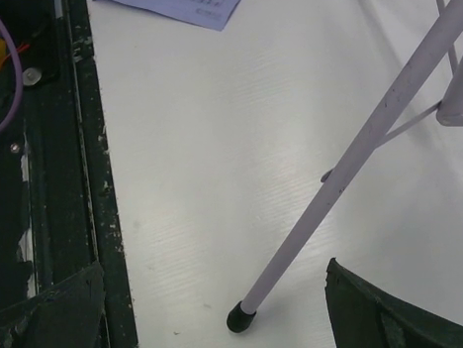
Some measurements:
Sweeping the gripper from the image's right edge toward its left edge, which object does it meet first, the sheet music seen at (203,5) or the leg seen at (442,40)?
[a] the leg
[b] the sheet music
[a] the leg

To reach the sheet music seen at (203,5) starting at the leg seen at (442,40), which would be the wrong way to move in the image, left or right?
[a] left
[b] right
[b] right

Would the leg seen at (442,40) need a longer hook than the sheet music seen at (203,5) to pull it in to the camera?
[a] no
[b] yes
[a] no

